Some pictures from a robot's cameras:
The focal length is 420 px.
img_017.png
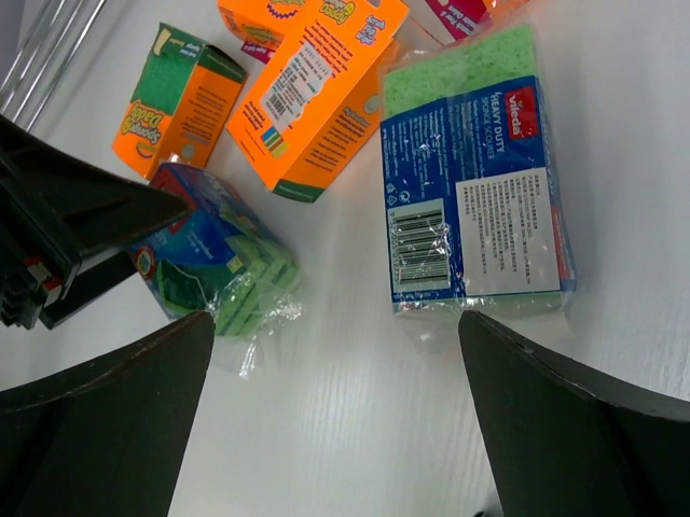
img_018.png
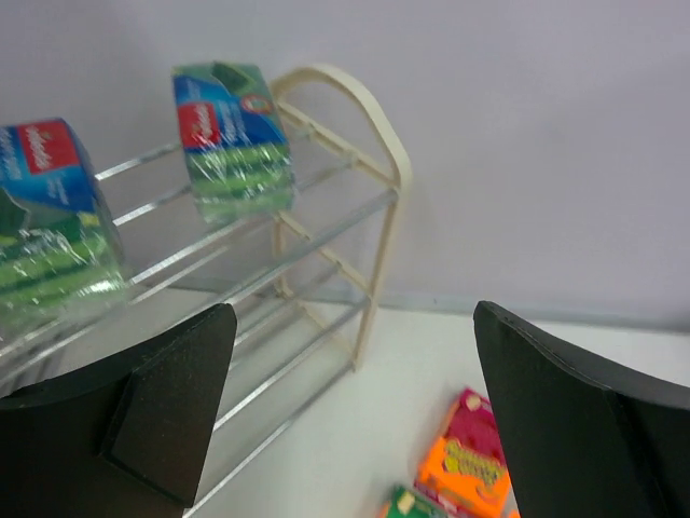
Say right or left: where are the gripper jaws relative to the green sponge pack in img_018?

right

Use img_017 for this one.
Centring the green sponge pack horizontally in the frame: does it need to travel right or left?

right

